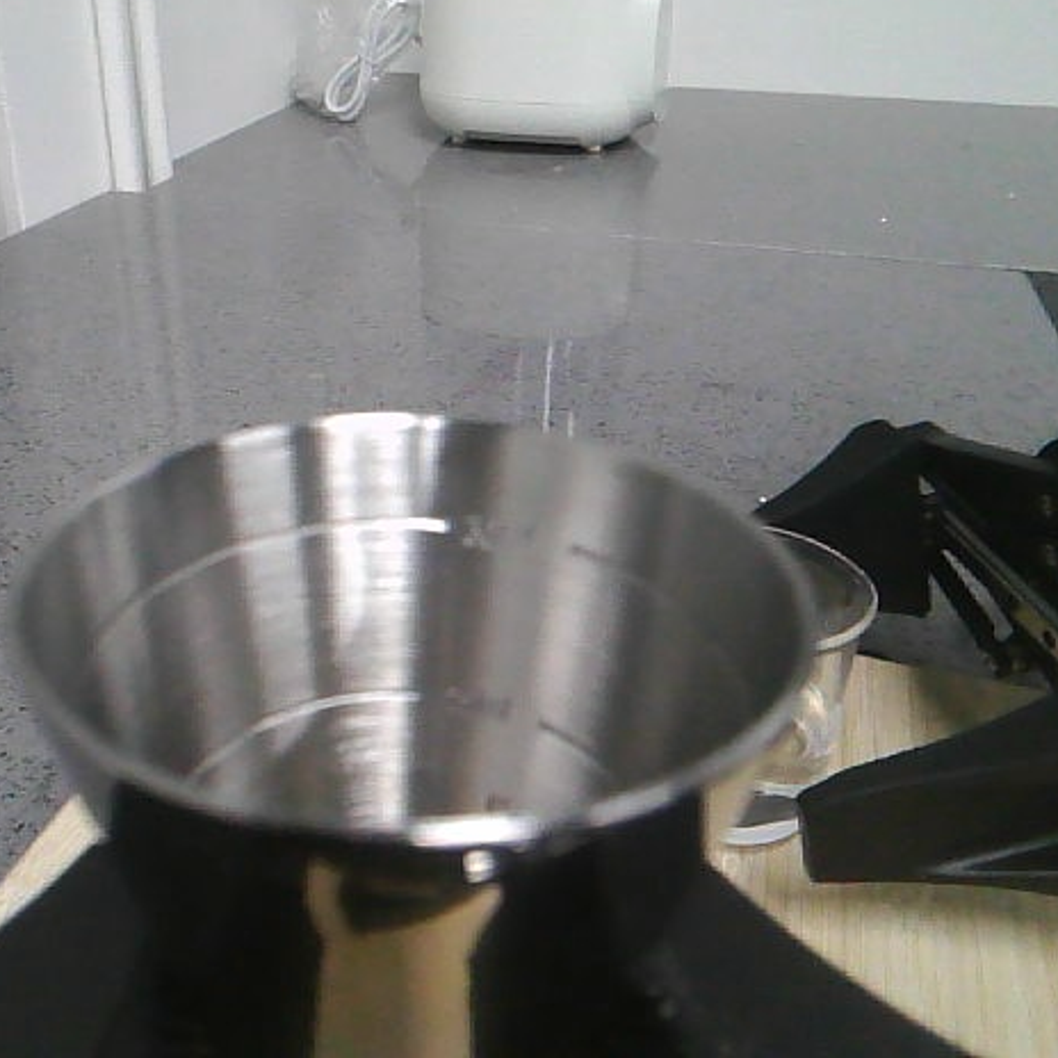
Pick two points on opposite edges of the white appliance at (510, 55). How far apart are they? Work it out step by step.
Physical span ≈ 20.8 cm
Opposite edges: (422, 55), (664, 55)
Span in pixels = 664 - 422 = 242 px
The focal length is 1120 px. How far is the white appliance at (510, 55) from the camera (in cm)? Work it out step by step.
Depth = focal length * physical span / span in pixels = 1120 * 20.8 / 242 = 96.3 cm
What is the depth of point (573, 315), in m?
0.628
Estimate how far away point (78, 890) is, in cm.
7.6
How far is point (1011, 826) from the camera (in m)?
0.225
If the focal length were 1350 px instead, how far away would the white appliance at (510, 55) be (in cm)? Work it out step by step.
Depth = focal length * physical span / span in pixels = 1350 * 20.8 / 242 = 116.0 cm
